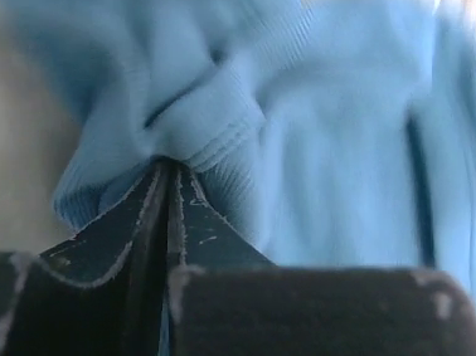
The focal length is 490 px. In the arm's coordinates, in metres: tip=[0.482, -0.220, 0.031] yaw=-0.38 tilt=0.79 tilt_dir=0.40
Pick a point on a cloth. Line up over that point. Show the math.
Cloth: pixel (329, 115)
Going straight down, the gripper lands at: (145, 154)
Error right in the image: about 0.081 m
Error up in the image: about -0.001 m
Image right, in the arm's axes = (cos(yaw), sin(yaw)) = (cos(-0.38), sin(-0.38)) = (0.929, -0.371)
Image up, in the arm's axes = (-sin(yaw), cos(yaw)) = (0.371, 0.929)
Move = error right * image right + error up * image up = 0.081 * (0.929, -0.371) + (-0.001) * (0.371, 0.929) = (0.075, -0.031) m
Goal = tip + move = (0.482, -0.220) + (0.075, -0.031) = (0.557, -0.251) m
Distance to move = sqrt(0.075^2 + (-0.031)^2) = 0.081 m
Lined up before the move (within 0.02 m)? 0.081 >= 0.02, so no
